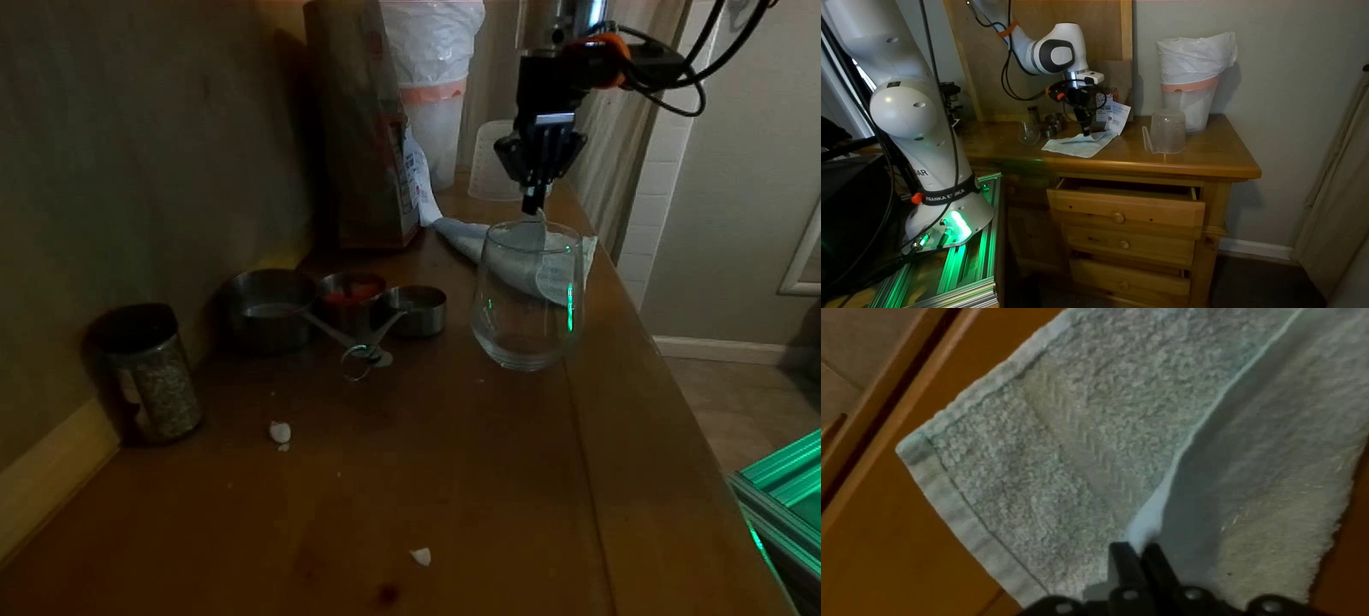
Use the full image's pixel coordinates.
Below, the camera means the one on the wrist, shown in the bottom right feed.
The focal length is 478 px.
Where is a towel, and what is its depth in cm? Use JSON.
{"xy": [1172, 427], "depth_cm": 19.7}
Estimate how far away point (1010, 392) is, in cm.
19.2
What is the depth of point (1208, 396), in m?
0.191
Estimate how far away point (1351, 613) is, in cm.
23.8
